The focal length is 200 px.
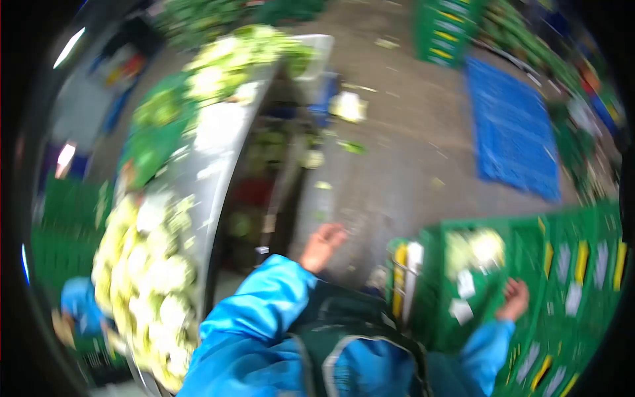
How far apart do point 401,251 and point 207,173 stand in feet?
2.402

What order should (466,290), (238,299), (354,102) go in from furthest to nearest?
(354,102), (466,290), (238,299)

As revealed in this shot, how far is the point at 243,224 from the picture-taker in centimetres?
89.5

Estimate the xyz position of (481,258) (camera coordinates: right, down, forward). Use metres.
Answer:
(0.458, 0.184, 0.459)

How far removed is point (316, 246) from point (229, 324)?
0.757 ft

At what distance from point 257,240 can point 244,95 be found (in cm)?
66.1

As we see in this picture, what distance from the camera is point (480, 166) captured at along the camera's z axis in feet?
3.439

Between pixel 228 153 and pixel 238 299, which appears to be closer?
pixel 238 299

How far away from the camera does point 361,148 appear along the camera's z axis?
1.353 m

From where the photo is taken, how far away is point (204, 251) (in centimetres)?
55.5

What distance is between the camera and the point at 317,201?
137.2cm

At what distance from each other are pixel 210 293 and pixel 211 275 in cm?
7.2

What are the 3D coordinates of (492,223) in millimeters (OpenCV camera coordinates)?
(1127, 178, 1048)

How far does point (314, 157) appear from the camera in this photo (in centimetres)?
138.2

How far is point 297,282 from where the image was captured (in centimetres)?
35.2

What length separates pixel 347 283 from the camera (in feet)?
3.760

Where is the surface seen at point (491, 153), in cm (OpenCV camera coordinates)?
(110.1, -29.7, 101.7)

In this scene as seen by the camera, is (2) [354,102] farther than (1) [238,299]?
Yes

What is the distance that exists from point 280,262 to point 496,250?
24.26 inches

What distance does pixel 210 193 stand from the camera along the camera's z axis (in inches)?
23.62

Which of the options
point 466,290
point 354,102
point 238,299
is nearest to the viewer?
point 238,299

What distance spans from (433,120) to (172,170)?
1559 millimetres
